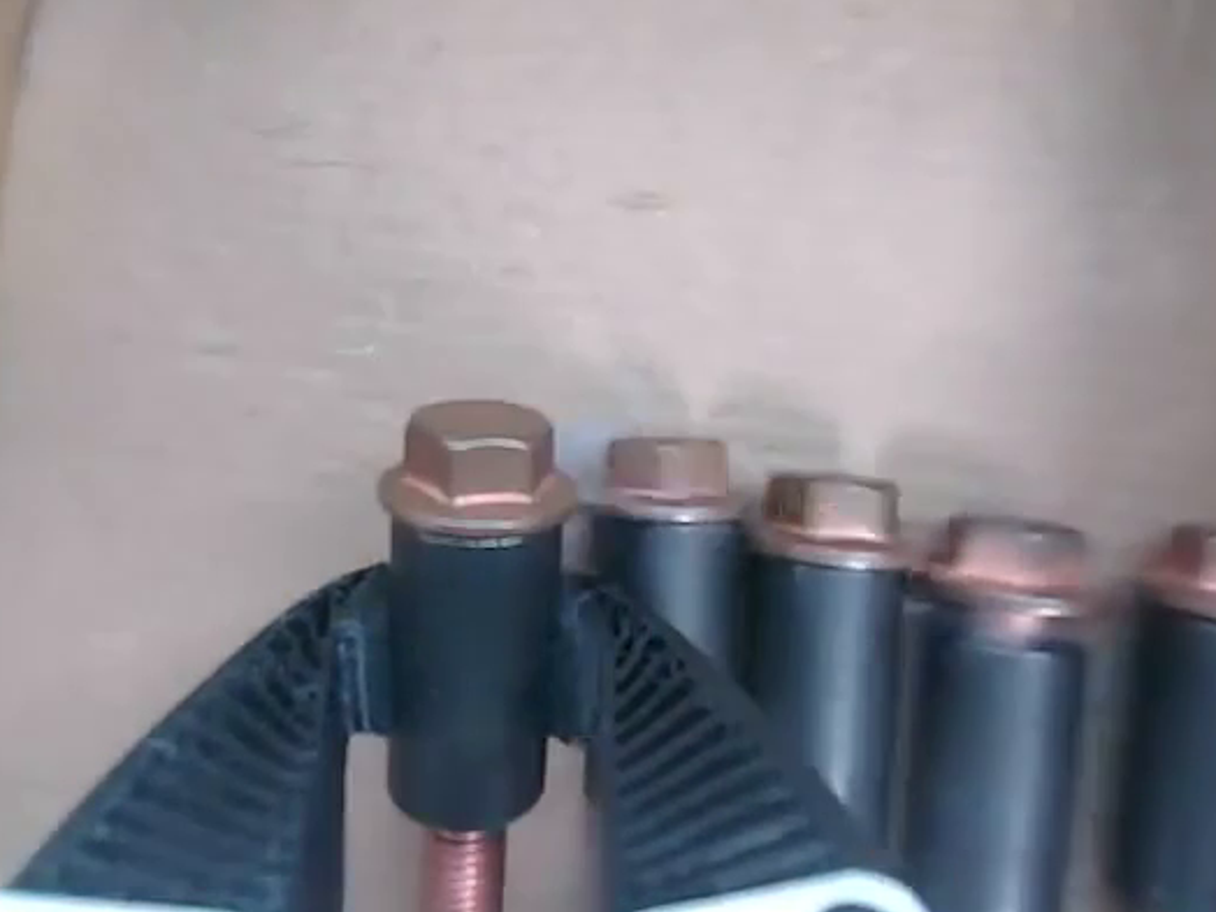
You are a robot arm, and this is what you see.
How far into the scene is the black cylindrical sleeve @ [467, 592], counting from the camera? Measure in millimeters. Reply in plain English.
The black cylindrical sleeve @ [467, 592] is at a depth of 110 millimeters.
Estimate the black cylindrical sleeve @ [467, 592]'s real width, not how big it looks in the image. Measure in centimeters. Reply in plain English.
The black cylindrical sleeve @ [467, 592] is roughly 2 centimeters across.
